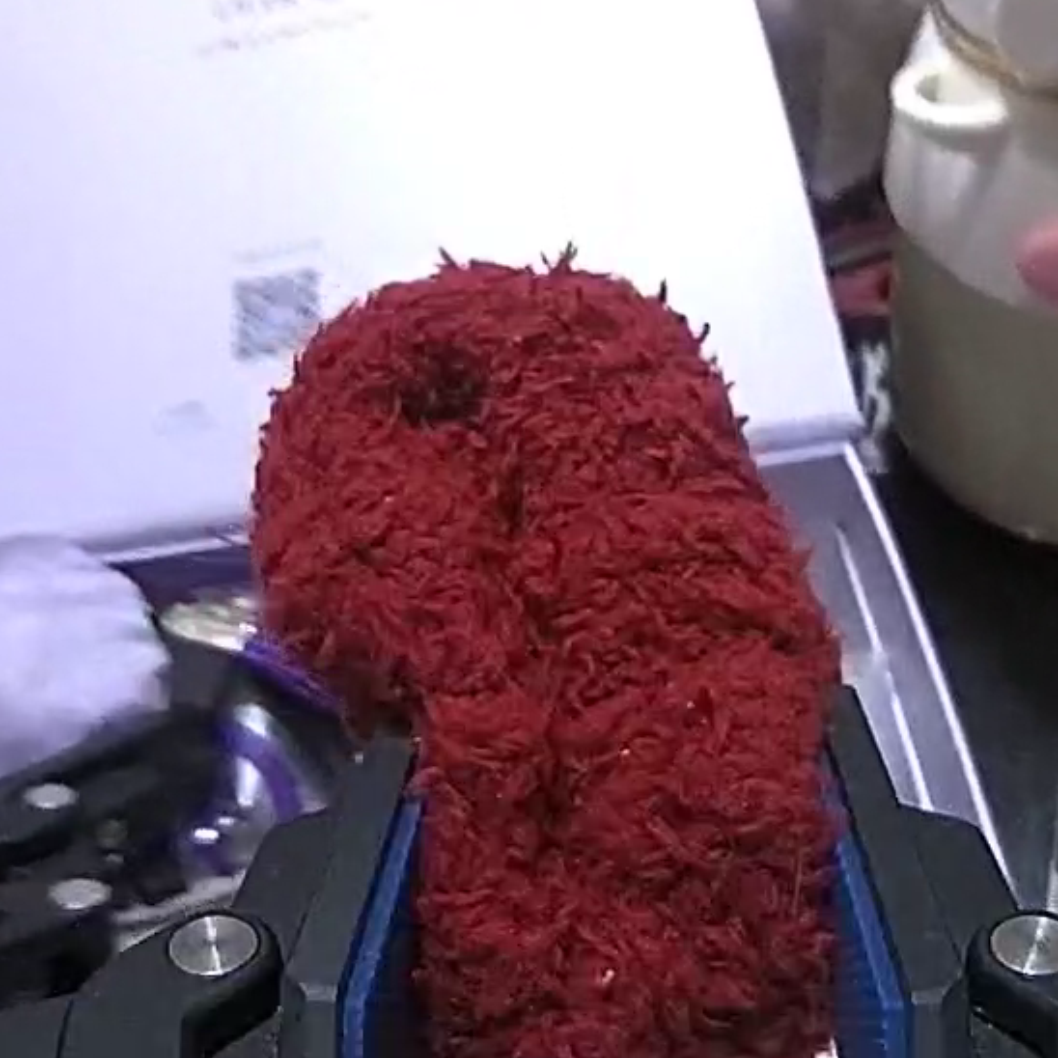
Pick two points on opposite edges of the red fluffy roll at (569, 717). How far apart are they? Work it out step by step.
True size ≈ 4.1 cm
Opposite edges: (415, 764), (835, 636)
Size in the image = √((835 - 415)² + (764 - 636)²) = 439 px
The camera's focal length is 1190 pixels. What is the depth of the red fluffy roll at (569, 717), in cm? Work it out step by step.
Depth = focal length × true size / size in the image = 1190 × 4.1 / 439 = 11.1 cm
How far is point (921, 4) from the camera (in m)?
0.318
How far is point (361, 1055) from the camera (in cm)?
7.1
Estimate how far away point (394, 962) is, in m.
0.084
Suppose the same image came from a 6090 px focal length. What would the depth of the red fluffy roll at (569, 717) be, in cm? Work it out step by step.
Depth = focal length × true size / size in the image = 6090 × 4.1 / 439 = 56.9 cm
